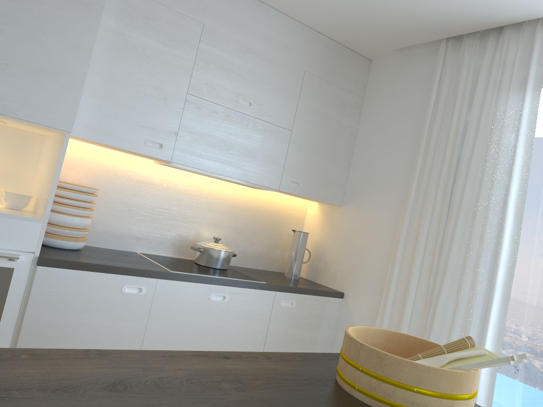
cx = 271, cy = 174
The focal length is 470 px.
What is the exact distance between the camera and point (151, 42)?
2635 millimetres

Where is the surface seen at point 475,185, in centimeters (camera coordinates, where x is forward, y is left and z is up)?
(260, -113, -6)

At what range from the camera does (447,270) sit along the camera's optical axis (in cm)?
257

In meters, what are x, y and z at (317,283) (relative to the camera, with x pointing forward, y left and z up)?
(3.53, -0.34, -0.82)

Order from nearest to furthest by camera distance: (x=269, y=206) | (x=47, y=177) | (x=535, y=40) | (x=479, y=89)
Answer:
(x=47, y=177)
(x=535, y=40)
(x=479, y=89)
(x=269, y=206)

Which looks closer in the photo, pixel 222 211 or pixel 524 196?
pixel 524 196

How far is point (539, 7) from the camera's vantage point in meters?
2.41

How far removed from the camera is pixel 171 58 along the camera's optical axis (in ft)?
8.87

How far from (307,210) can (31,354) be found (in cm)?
291

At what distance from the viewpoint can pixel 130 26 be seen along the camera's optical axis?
256 cm

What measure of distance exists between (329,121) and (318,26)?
0.66 meters

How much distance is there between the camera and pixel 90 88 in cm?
246

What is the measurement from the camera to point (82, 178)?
2833 mm

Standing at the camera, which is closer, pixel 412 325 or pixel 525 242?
pixel 525 242

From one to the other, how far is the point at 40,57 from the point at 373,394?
1.95 meters

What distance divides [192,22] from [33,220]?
141 centimetres

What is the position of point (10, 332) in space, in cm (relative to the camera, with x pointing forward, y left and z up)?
(214, 119, -72)

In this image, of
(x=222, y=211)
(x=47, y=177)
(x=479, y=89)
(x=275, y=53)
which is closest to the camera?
(x=47, y=177)

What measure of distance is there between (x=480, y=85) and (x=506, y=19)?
1.23 ft

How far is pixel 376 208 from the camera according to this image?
3.25 m

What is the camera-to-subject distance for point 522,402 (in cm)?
232

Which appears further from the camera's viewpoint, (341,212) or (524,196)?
(341,212)

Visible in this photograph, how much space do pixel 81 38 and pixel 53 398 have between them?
5.91 feet
